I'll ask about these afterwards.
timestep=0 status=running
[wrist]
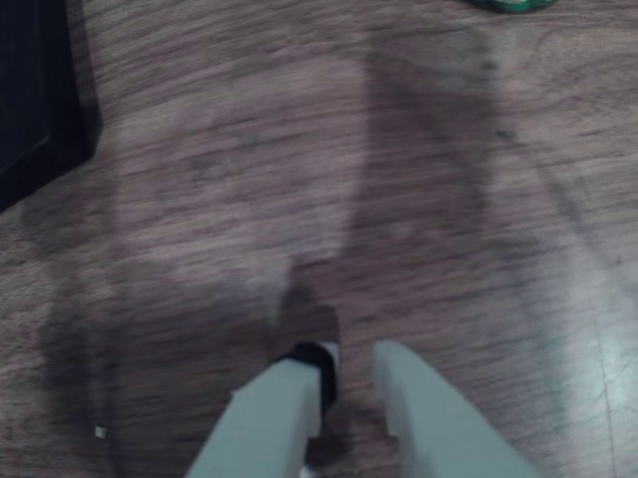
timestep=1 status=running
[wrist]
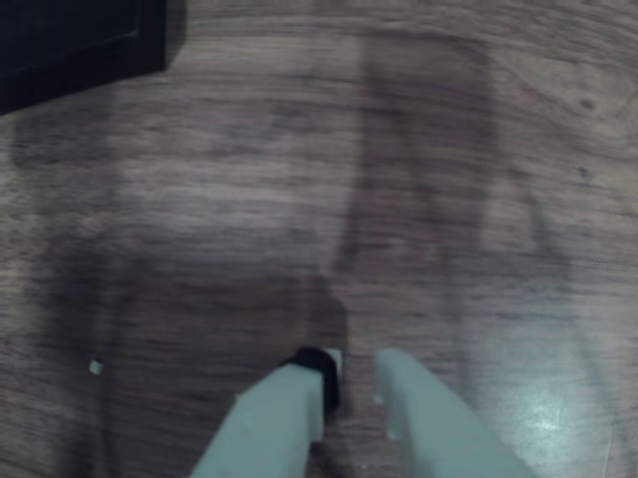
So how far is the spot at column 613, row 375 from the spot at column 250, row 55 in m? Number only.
0.159
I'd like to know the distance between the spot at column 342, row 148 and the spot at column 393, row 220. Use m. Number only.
0.026
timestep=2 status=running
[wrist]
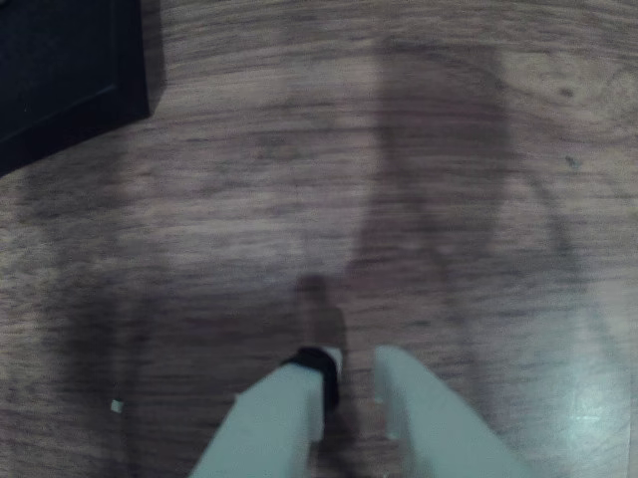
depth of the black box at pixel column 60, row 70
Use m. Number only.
0.124
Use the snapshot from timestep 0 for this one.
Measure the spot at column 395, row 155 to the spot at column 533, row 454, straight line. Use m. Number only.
0.102
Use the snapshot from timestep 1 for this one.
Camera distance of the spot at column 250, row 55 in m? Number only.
0.139
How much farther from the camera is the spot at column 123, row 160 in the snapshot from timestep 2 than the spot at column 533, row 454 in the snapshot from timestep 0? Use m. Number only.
0.034
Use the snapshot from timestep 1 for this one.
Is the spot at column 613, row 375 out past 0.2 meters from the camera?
No.
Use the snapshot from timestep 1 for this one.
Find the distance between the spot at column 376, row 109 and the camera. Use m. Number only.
0.135
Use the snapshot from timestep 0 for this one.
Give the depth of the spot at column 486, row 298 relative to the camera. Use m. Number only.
0.120
